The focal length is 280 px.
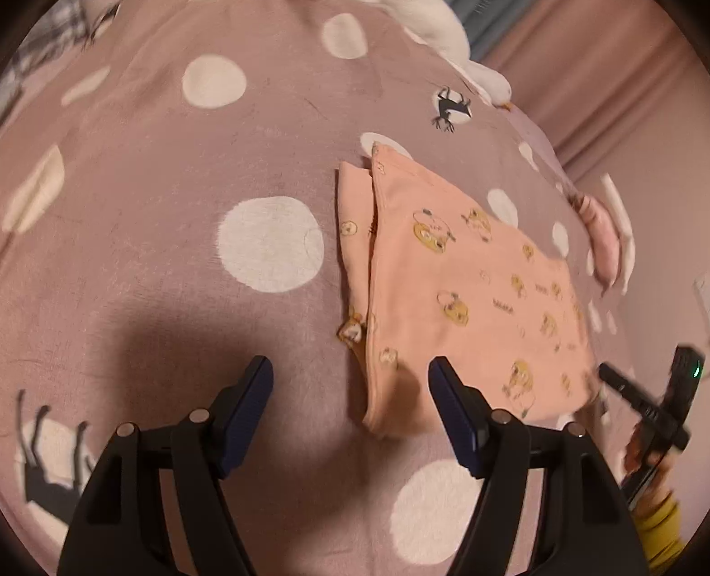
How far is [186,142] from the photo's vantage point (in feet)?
0.479

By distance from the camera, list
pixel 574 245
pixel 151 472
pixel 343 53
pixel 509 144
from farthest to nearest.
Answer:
pixel 574 245 > pixel 509 144 > pixel 343 53 > pixel 151 472

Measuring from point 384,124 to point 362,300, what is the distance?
0.227 m

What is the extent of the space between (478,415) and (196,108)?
256 mm

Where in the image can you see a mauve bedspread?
(172, 175)

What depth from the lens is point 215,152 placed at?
156mm

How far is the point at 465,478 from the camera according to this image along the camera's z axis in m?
0.129

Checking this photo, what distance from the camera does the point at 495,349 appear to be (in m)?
0.187

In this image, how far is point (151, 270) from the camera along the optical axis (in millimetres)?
108

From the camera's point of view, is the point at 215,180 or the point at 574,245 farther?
the point at 574,245

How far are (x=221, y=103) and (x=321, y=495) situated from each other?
27.1 centimetres

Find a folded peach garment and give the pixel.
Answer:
(466,288)

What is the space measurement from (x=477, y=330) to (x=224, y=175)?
0.201 meters

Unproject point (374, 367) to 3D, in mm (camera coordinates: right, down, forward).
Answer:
(10, 39, 133)

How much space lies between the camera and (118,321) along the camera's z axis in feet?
0.294

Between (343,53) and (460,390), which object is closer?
(460,390)

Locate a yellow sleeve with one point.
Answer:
(661,528)

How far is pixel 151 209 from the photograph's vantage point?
0.390 ft

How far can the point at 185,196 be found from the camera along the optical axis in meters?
0.133

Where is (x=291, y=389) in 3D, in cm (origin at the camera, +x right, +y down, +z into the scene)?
(-2.9, 4.6, 11.7)
